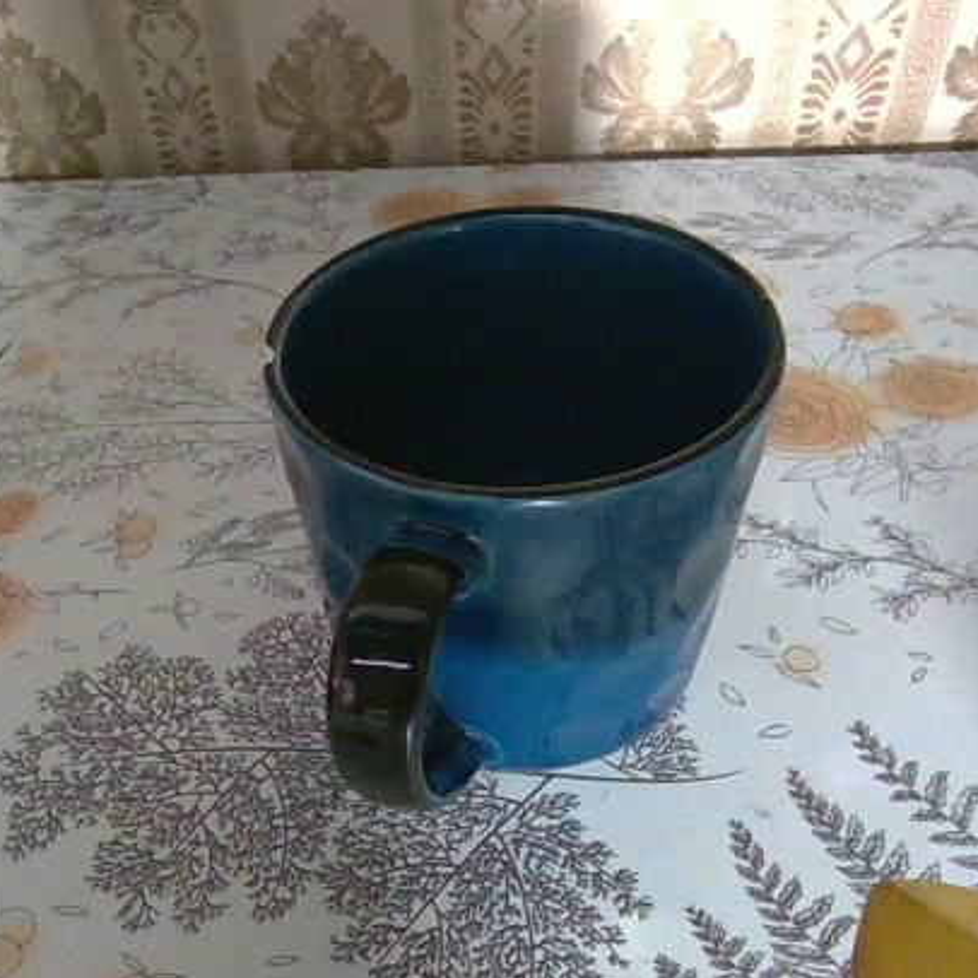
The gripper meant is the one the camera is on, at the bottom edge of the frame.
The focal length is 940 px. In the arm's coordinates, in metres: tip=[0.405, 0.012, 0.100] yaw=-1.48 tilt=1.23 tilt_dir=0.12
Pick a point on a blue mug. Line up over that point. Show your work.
Blue mug: pixel (521, 398)
Going straight down, the gripper lands: below the image
Gap right in the image ~ 0.030 m
Gap up in the image ~ 0.134 m
Image right, in the arm's axes = (cos(yaw), sin(yaw)) = (cos(-1.48), sin(-1.48)) = (0.091, -0.996)
Image up, in the arm's axes = (-sin(yaw), cos(yaw)) = (0.996, 0.091)
Move = gap right * image right + gap up * image up = 0.030 * (0.091, -0.996) + 0.134 * (0.996, 0.091) = (0.136, -0.018) m
Target = tip + move = (0.405, 0.012) + (0.136, -0.018) = (0.541, -0.006) m
Length of the move = sqrt(0.136**2 + (-0.018)**2) = 0.137 m
Lined up before the move (within 0.02 m)? 0.137 >= 0.02, so no
